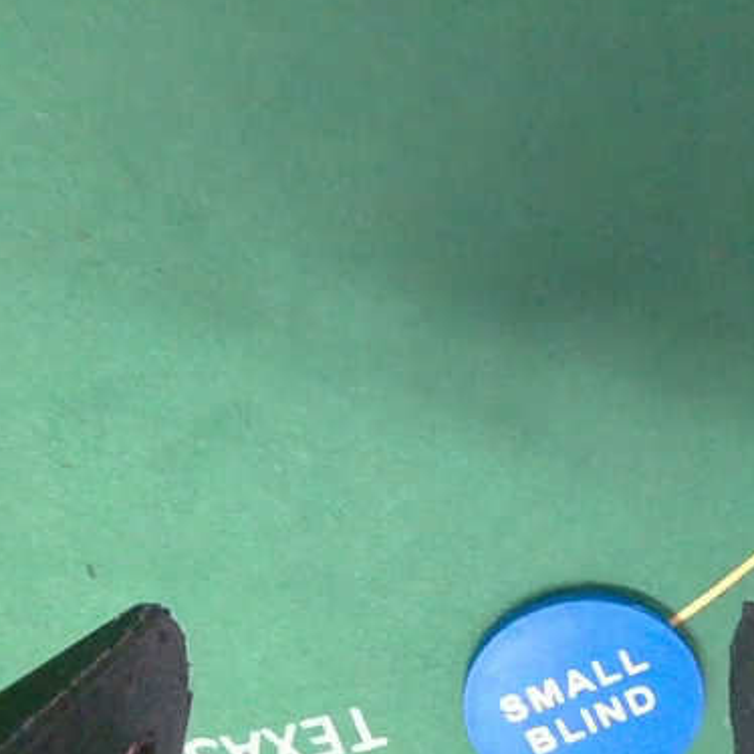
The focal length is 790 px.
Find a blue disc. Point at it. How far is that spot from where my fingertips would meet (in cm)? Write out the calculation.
Where the fingertips would meet: pixel (460, 655), depth ≈ 9.5 cm
Blue disc: pixel (583, 688), depth ≈ 15.8 cm
Forward = object depth - fingertip depth = 15.8 - 9.5 = 6.3 cm
Right of the fingertips ≈ 2.6 cm
Down from the fingertips ≈ 2.9 cm
Straight-line distance = √(forward² + right² + down²) = √(6.3² + 2.6² + 2.9²) = 7.4 cm
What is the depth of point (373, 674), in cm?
16.2
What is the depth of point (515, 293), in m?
0.140
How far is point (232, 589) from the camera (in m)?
0.157
